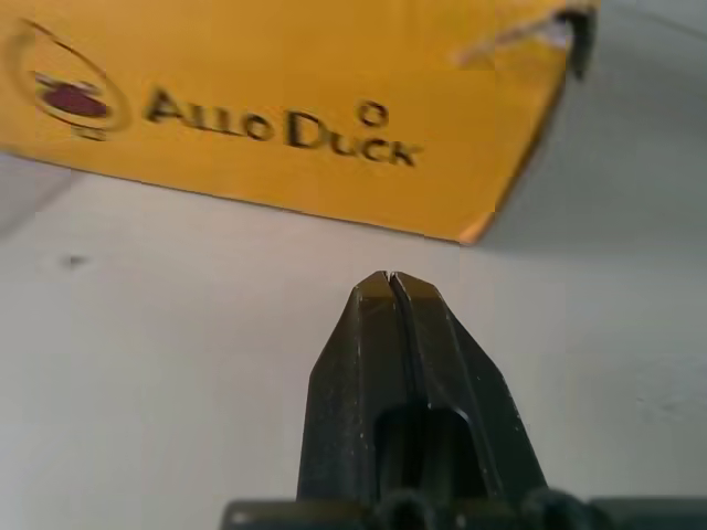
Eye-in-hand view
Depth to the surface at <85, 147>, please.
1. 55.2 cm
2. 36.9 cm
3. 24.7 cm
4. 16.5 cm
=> 4
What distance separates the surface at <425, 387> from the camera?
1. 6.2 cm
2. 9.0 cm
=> 1
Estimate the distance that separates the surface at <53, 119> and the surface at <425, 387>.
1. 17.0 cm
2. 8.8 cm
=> 1
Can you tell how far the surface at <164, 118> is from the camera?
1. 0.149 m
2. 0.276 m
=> 1
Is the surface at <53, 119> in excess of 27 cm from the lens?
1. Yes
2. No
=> 2
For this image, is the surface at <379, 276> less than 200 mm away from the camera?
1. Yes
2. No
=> 1
